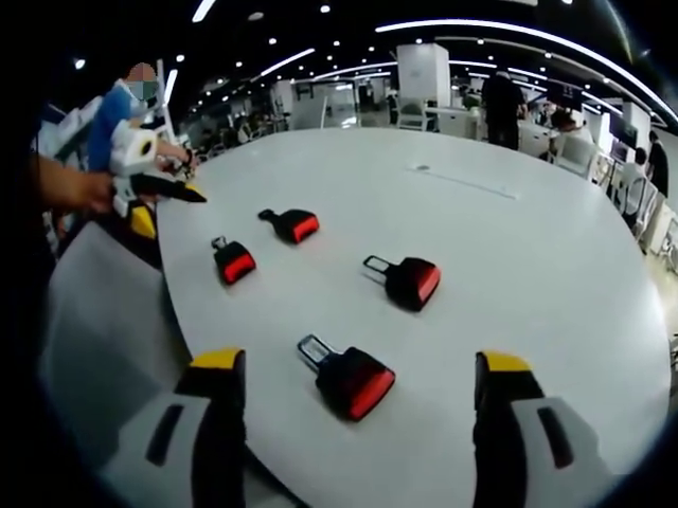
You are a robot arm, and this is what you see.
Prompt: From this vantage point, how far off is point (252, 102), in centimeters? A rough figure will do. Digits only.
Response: 459

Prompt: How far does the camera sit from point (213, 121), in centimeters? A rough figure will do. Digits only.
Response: 428

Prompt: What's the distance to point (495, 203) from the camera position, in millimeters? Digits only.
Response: 366

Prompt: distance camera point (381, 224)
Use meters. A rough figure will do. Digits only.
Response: 0.34

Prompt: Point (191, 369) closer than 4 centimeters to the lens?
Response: no

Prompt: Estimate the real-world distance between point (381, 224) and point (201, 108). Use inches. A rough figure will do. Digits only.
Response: 259

